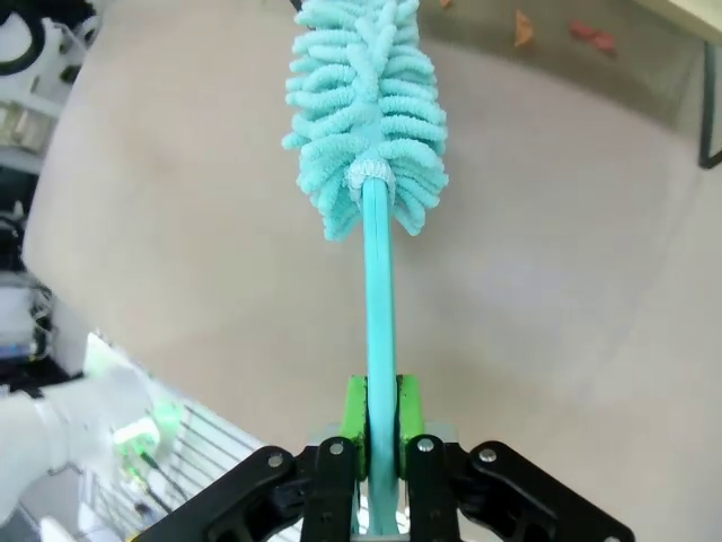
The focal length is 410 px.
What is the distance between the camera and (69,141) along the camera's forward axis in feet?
1.512

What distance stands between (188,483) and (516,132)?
650 mm

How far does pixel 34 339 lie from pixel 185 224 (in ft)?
6.584

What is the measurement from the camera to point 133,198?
1.373ft

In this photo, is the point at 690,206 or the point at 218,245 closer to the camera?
the point at 690,206

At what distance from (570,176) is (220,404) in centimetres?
38.9

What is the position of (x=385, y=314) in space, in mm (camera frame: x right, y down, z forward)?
(8, 11, 134)

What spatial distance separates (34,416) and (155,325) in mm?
222

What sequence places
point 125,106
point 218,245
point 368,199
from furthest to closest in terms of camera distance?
point 125,106, point 218,245, point 368,199

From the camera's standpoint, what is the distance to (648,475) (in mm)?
274

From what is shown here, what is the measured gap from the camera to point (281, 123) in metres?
0.370

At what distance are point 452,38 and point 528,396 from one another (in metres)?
0.327

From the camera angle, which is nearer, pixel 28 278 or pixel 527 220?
pixel 527 220

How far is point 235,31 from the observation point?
0.389 metres

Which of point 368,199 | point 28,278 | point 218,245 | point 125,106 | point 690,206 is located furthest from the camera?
point 28,278

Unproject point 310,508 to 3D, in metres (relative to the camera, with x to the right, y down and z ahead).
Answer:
(-0.011, 0.052, 0.082)

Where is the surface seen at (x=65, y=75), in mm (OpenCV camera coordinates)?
(-1711, -1193, 1712)

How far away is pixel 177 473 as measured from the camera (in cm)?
55.9

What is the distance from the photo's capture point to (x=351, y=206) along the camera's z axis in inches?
6.26

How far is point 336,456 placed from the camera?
10.1cm

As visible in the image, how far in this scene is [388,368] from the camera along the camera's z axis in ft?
0.422

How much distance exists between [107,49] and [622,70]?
2.141 ft

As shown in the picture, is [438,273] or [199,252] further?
[199,252]
